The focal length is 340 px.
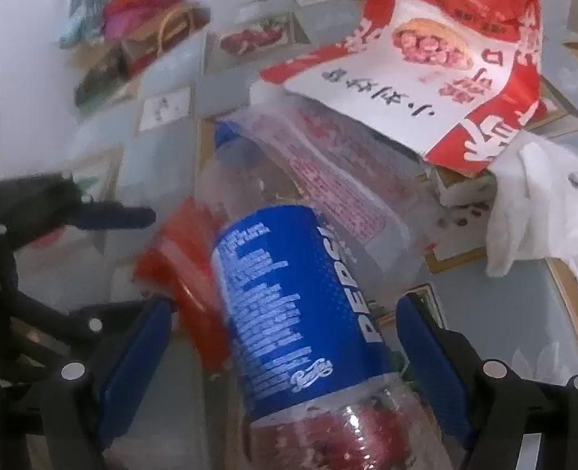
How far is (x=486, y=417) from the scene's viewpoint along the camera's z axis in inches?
2.37

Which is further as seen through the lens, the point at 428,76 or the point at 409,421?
the point at 428,76

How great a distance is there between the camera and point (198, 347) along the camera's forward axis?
0.18 meters

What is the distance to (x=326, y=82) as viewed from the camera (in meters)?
0.20

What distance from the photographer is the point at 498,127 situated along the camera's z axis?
0.526ft

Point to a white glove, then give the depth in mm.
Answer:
(547, 203), 148 mm

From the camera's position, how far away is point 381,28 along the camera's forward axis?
0.816 ft

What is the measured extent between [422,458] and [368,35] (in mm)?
305

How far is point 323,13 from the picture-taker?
381 mm

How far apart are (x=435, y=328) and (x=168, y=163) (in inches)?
9.71

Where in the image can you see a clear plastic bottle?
[304, 308]

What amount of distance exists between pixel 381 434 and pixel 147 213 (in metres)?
0.19

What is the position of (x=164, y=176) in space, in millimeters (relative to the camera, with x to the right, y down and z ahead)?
(-102, -47, 264)

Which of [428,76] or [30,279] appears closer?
[428,76]

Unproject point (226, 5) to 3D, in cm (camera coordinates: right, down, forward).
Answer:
(-23.7, -86.1, 106.4)

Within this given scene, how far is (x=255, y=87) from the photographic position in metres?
0.26

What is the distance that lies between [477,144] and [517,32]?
0.11m

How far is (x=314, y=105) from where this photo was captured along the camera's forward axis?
0.19 m

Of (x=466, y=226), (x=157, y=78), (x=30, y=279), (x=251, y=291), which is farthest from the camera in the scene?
(x=157, y=78)
